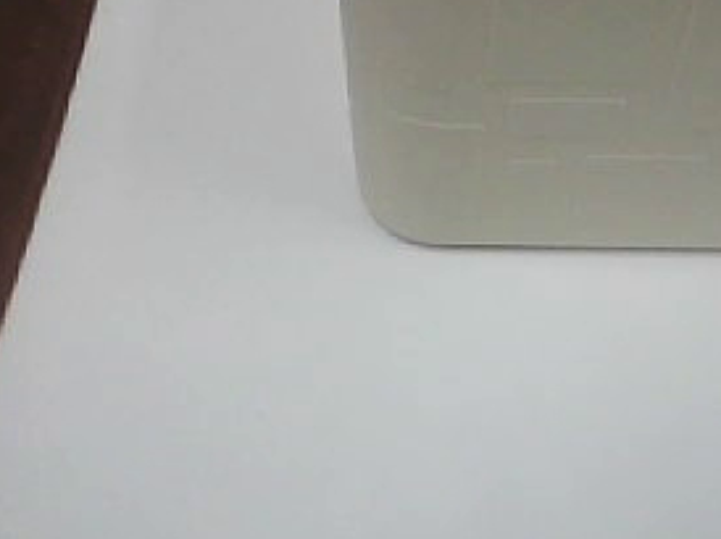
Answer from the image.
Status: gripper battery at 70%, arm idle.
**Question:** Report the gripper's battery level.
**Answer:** The gripper battery is at 70%.

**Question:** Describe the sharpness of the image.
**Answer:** Soft and somewhat blurry.

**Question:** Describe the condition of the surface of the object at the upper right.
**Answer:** Marked with thin, pale lines.

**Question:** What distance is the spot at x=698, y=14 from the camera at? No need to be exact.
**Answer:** approx. 379 mm

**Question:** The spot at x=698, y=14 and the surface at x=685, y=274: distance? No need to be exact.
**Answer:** approx. 116 mm

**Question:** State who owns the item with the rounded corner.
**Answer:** I can't tell who owns it from the photo.

